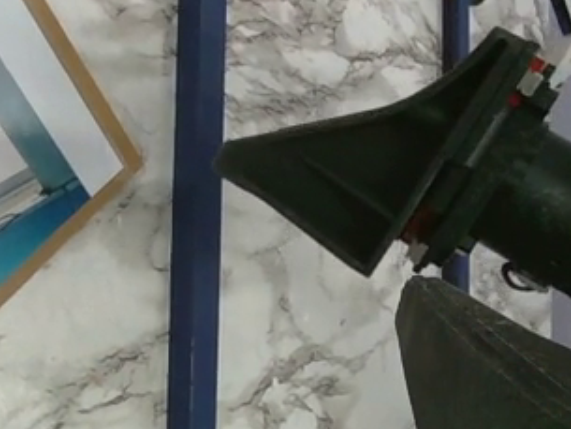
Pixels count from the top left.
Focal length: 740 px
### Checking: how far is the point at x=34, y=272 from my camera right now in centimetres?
About 34.0 centimeters

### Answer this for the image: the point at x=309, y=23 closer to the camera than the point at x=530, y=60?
No

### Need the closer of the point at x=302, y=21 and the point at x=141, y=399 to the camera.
The point at x=141, y=399

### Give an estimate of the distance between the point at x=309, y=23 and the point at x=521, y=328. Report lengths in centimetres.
About 43.2 centimeters

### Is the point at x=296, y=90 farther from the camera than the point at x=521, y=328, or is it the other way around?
The point at x=296, y=90

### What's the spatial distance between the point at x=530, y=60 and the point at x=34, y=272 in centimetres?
About 23.3 centimeters

